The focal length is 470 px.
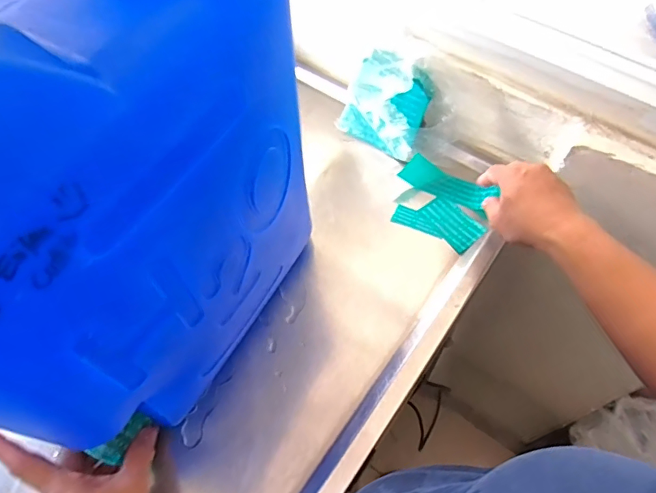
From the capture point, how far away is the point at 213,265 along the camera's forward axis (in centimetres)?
35.1

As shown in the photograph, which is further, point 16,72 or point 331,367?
point 331,367

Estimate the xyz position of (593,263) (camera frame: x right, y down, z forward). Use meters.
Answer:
(0.232, 0.015, 0.398)

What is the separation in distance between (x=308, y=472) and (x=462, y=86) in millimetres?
458

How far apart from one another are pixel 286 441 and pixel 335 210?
11.01 inches

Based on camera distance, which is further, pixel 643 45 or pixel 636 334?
pixel 643 45

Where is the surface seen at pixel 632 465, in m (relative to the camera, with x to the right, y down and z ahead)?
(0.146, 0.105, 0.217)

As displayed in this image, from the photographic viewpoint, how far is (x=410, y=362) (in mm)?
496

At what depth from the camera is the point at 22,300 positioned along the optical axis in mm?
224

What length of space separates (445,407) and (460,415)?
45 mm

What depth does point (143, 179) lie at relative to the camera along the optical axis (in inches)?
10.17

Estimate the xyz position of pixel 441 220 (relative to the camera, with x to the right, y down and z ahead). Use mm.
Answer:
(146, -34, 600)

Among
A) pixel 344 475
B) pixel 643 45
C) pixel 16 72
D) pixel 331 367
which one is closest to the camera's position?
pixel 16 72

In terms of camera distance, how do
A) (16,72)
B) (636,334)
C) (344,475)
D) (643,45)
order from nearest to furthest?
(16,72) < (636,334) < (344,475) < (643,45)

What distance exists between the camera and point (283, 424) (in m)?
0.48

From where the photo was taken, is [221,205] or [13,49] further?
[221,205]

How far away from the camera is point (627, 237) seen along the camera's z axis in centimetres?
56.9

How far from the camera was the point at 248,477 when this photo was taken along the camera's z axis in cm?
46.0

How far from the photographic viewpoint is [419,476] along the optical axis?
14.46 inches

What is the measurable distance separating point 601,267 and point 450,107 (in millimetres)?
298

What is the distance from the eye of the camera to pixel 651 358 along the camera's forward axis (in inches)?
14.38

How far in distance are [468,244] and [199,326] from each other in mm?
347

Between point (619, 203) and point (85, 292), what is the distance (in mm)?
553
